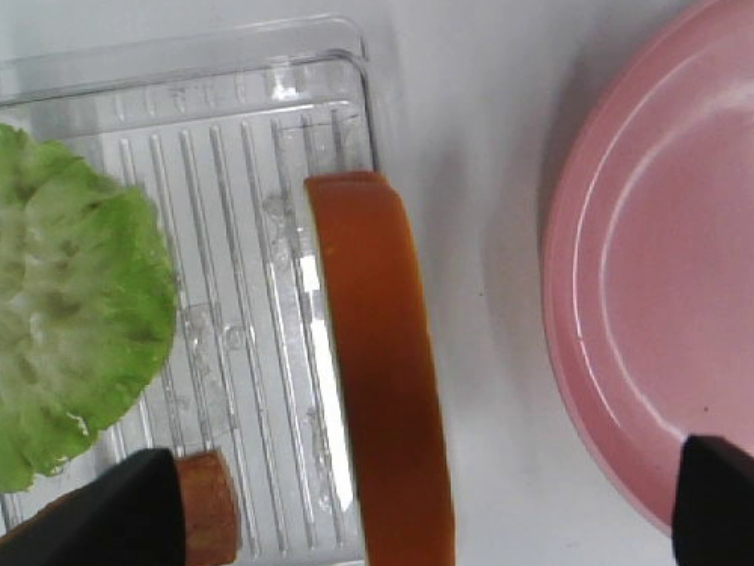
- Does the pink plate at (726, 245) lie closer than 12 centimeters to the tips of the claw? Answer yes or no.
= no
